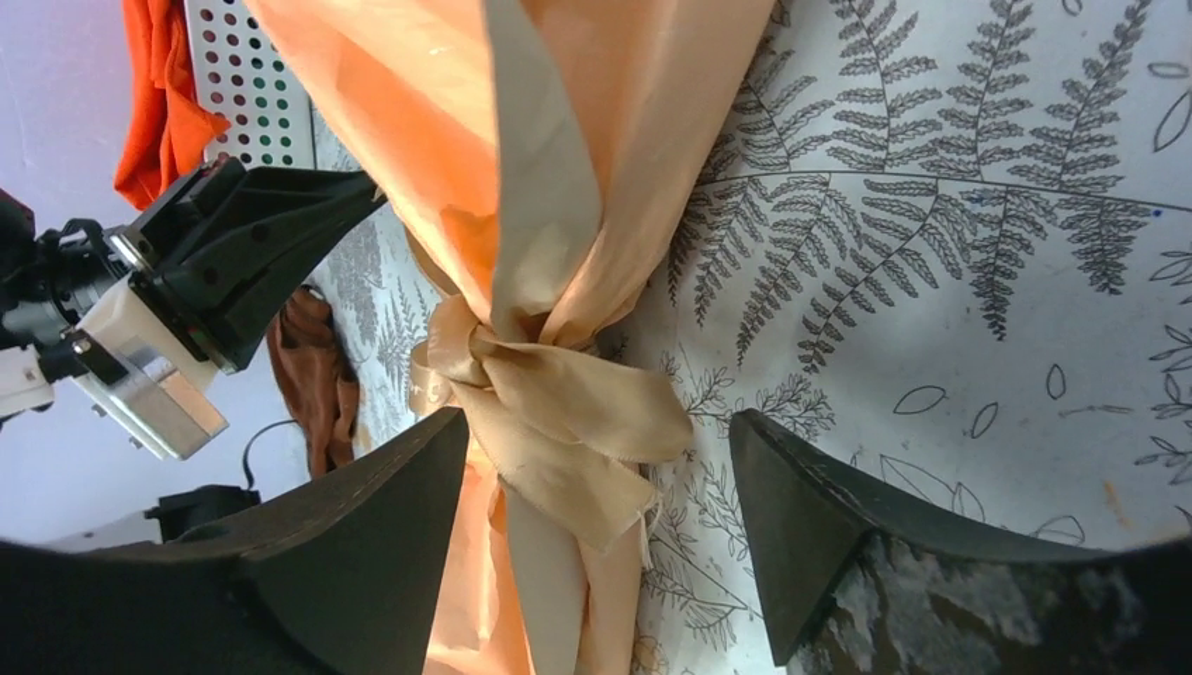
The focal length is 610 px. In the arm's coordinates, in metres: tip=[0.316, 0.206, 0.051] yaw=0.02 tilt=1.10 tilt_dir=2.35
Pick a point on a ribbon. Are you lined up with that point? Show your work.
Ribbon: pixel (572, 414)
Where the gripper would land if lowered straight down: (649, 407)
Gap right in the picture ≈ -0.015 m
Gap up in the picture ≈ -0.003 m
Picture right, in the arm's axes = (cos(yaw), sin(yaw)) = (cos(0.02), sin(0.02)) = (1.000, 0.020)
Picture up, in the arm's axes = (-sin(yaw), cos(yaw)) = (-0.020, 1.000)
Move = gap right * picture right + gap up * picture up = -0.015 * (1.000, 0.020) + (-0.003) * (-0.020, 1.000) = (-0.015, -0.003) m
New position = tip + move = (0.316, 0.206) + (-0.015, -0.003) = (0.301, 0.203) m
Distance to move = sqrt((-0.015)^2 + (-0.003)^2) = 0.015 m
Lined up (within 0.02 m)? 0.015 < 0.02, so yes
